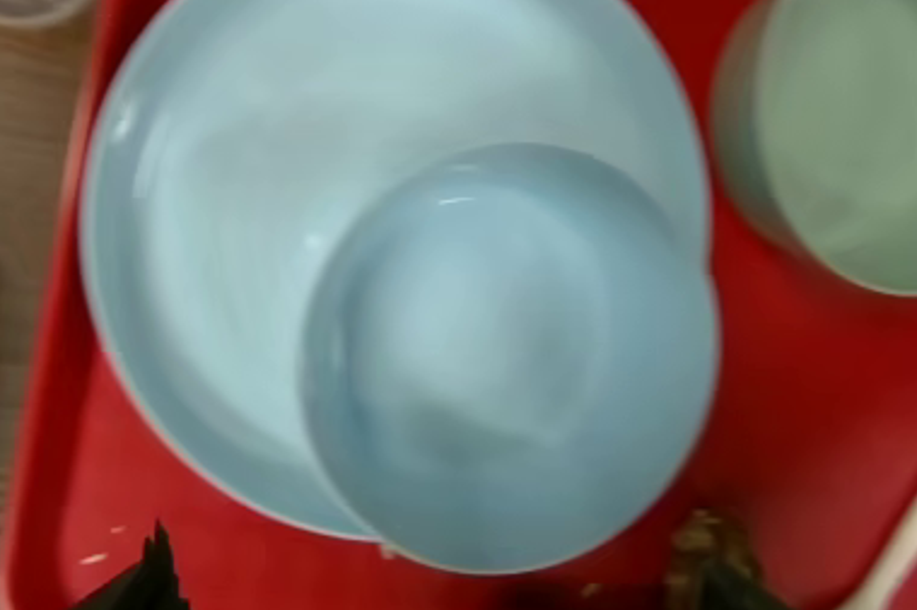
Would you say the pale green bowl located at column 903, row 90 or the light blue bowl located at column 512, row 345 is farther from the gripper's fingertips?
the pale green bowl
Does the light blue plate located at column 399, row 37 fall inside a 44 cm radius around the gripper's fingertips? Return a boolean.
true
